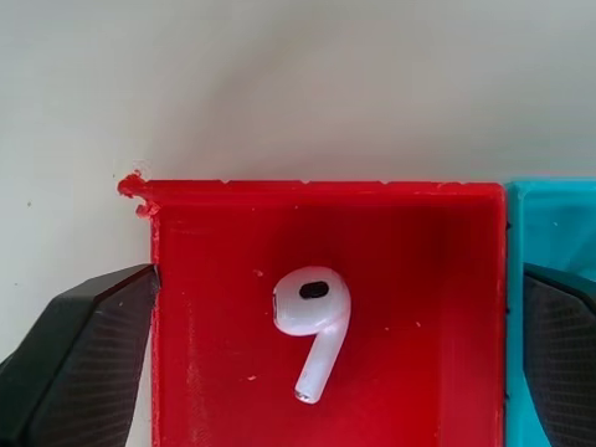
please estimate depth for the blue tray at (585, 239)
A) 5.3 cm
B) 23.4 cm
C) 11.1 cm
C)
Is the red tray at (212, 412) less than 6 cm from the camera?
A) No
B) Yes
A)
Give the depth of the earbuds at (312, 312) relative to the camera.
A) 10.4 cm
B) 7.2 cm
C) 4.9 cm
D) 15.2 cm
A)
